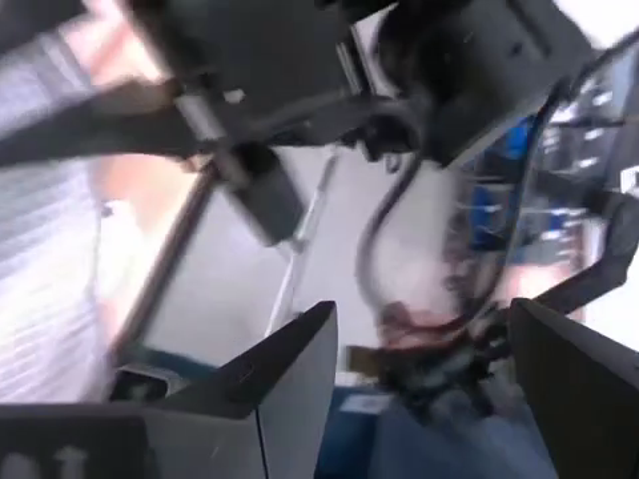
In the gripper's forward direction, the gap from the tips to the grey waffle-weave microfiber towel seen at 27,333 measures 0.092 m.
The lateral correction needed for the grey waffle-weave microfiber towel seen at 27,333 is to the left.
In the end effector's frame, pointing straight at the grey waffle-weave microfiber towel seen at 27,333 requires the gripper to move down.
